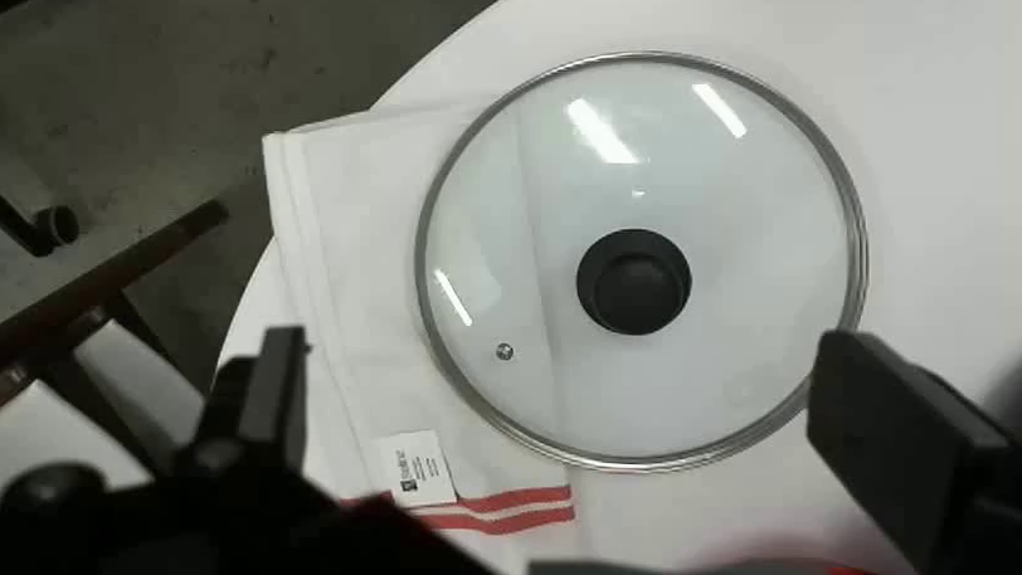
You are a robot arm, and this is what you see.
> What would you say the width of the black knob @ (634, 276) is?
5.9 cm
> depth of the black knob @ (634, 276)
47.4 cm
